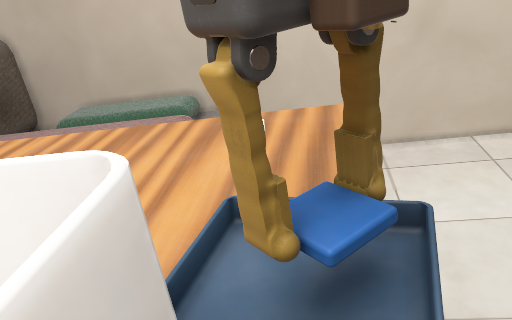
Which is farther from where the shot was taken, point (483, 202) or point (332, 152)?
point (483, 202)

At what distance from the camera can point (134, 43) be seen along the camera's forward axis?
6.804 feet

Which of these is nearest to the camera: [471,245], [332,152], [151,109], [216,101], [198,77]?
[216,101]

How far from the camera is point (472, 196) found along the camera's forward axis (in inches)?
62.26

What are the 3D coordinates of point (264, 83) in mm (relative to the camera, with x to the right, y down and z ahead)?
(43, -386, 2080)

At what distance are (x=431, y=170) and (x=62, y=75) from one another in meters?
1.907

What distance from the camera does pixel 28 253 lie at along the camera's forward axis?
4.42 inches

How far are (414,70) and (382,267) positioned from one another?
1.912 metres

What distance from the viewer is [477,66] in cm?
192.2

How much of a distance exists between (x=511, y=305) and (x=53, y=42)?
2236 millimetres

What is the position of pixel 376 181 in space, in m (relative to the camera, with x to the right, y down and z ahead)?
(0.064, 0.011, 0.219)

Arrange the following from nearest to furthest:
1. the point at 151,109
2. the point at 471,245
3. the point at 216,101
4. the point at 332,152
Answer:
the point at 216,101
the point at 332,152
the point at 471,245
the point at 151,109

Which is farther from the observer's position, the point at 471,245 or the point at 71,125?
the point at 71,125

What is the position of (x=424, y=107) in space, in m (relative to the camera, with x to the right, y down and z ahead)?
(0.831, -0.259, 2.033)

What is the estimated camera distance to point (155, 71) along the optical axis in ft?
6.964

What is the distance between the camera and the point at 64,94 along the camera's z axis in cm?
224.0

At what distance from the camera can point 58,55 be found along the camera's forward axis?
7.053ft

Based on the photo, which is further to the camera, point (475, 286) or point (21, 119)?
point (21, 119)

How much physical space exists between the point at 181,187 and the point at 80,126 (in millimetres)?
1592

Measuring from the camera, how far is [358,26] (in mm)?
137

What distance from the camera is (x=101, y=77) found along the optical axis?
217.3cm

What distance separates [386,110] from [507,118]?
1.889 feet

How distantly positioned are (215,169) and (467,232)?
4.112ft
